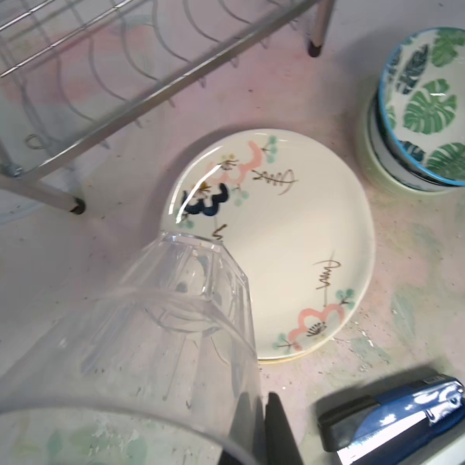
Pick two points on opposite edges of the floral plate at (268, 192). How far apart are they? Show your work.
Real size ≈ 19.5 cm
Edge pixels: (215, 143), (346, 320)
Apparent size = sqrt((346 - 215)^2 + (320 - 143)^2) = 220 px
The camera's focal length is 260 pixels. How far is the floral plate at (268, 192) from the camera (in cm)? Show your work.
Depth = focal length * real size / apparent size = 260 * 19.5 / 220 = 23.0 cm
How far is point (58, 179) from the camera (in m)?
0.281
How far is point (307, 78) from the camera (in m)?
0.298
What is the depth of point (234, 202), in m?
0.255
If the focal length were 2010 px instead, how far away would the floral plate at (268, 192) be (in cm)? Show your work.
Depth = focal length * real size / apparent size = 2010 * 19.5 / 220 = 178.2 cm
